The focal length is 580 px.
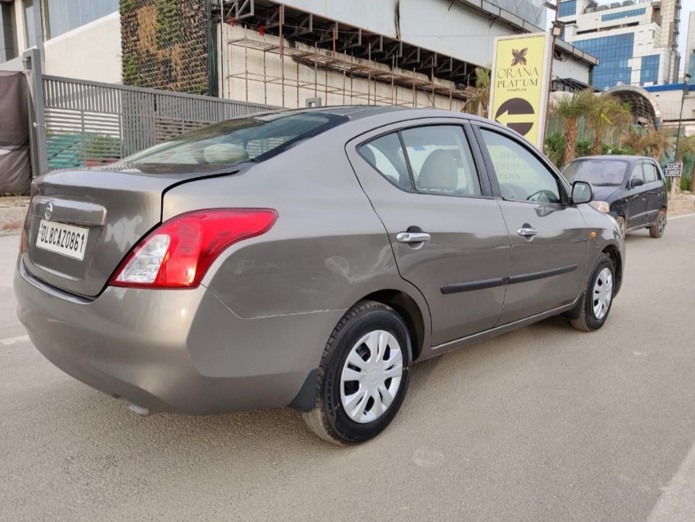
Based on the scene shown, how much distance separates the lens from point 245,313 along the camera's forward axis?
7.09 feet

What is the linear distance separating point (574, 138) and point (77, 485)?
2180 cm

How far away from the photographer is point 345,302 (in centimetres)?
246

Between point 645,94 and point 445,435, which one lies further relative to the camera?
point 645,94

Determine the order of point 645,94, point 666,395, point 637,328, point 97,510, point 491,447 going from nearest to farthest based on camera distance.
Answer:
point 97,510, point 491,447, point 666,395, point 637,328, point 645,94

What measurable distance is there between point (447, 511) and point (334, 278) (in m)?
1.01

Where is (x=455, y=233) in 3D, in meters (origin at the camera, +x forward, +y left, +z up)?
(2.99, -0.56, 0.14)

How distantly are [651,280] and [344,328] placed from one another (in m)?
6.00

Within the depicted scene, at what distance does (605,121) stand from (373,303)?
75.6 ft

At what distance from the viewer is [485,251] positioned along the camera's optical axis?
3191 millimetres

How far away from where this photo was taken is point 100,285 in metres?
2.20

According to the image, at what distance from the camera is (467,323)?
3224mm

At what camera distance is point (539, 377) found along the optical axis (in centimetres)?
368

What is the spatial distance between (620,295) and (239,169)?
5.15 meters

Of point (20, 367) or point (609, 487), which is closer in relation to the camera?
point (609, 487)

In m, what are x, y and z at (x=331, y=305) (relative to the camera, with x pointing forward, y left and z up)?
(2.41, 0.07, -0.19)

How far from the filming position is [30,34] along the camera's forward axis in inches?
1060

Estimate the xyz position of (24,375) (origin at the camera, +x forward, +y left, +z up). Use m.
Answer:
(3.53, 1.98, -0.70)

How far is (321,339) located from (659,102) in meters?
67.4

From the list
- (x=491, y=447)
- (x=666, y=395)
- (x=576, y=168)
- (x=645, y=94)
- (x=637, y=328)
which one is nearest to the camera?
(x=491, y=447)

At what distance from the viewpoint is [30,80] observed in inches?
394

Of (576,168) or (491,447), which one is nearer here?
(491,447)

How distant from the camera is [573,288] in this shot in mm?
4166
